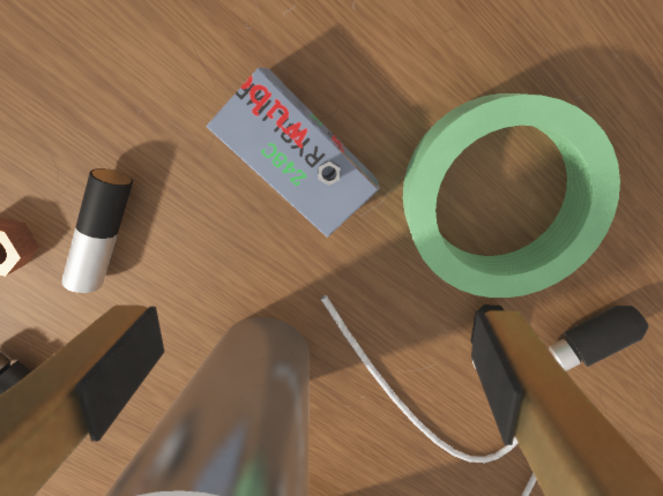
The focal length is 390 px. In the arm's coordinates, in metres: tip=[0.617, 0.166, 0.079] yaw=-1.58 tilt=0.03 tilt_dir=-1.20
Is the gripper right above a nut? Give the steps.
Nut: pixel (326, 179)
Spot straight below the gripper: (337, 202)
Offset right in the image: about -0.005 m
Offset up in the image: about 0.012 m
Image right, in the arm's axes = (cos(yaw), sin(yaw)) = (cos(-1.58), sin(-1.58)) = (-0.009, -1.000)
Image up, in the arm's axes = (-sin(yaw), cos(yaw)) = (1.000, -0.009)
Move = offset right * image right + offset up * image up = -0.005 * (-0.009, -1.000) + 0.012 * (1.000, -0.009) = (0.012, 0.005) m
Goal = tip + move = (0.617, 0.166) + (0.012, 0.005) = (0.629, 0.171) m
Length of the move = sqrt(0.012^2 + 0.005^2) = 0.013 m
Lined up (within 0.02 m)? 0.013 < 0.02, so yes
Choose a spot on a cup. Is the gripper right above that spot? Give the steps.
Cup: pixel (232, 422)
Spot straight below the gripper: (337, 202)
Offset right in the image: about -0.037 m
Offset up in the image: about -0.071 m
Image right, in the arm's axes = (cos(yaw), sin(yaw)) = (cos(-1.58), sin(-1.58)) = (-0.009, -1.000)
Image up, in the arm's axes = (-sin(yaw), cos(yaw)) = (1.000, -0.009)
Move = offset right * image right + offset up * image up = -0.037 * (-0.009, -1.000) + (-0.071) * (1.000, -0.009) = (-0.071, 0.038) m
Goal = tip + move = (0.617, 0.166) + (-0.071, 0.038) = (0.546, 0.204) m
Length of the move = sqrt((-0.071)^2 + 0.038^2) = 0.081 m
Lined up (within 0.02 m)? 0.081 >= 0.02, so no
